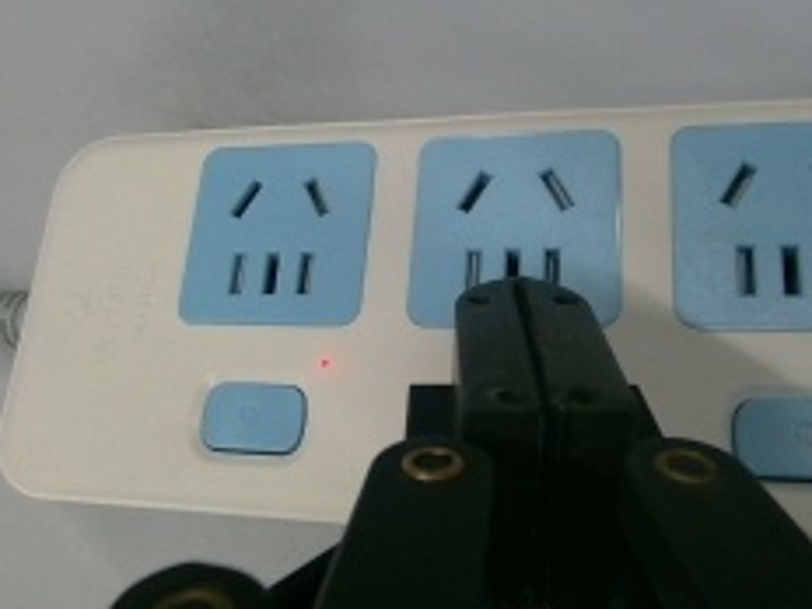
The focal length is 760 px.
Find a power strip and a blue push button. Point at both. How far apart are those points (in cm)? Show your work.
Power strip: pixel (785, 239), depth ~ 11.4 cm
Blue push button: pixel (253, 411), depth ~ 12.5 cm
Gap across the image ~ 8.7 cm
Depth gap = 12.5 - 11.4 = 1.1 cm
Total distance = sqrt(gap across the image**2 + depth gap**2) = sqrt(8.7**2 + 1.1**2) = 8.8 cm
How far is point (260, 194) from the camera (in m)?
0.137
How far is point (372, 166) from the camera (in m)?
0.133
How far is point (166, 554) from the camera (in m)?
0.150
